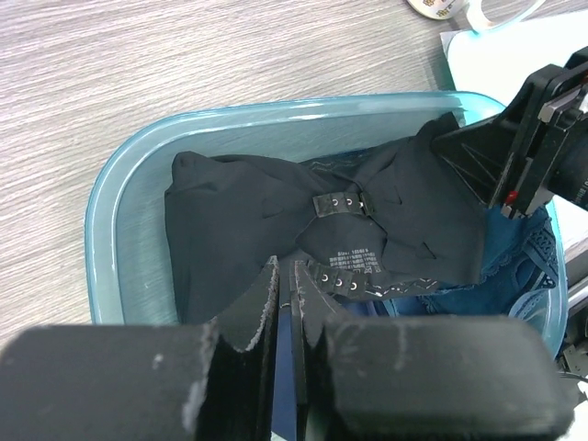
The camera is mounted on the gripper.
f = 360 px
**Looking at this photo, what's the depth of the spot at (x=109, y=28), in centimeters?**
28.9 centimeters

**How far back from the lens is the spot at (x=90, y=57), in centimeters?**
28.3 centimeters

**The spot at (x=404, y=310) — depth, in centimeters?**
30.9 centimeters

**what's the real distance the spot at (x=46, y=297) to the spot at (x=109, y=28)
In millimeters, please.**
217 millimeters

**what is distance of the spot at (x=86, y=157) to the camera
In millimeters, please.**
277 millimeters

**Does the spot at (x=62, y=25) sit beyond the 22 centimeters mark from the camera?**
yes

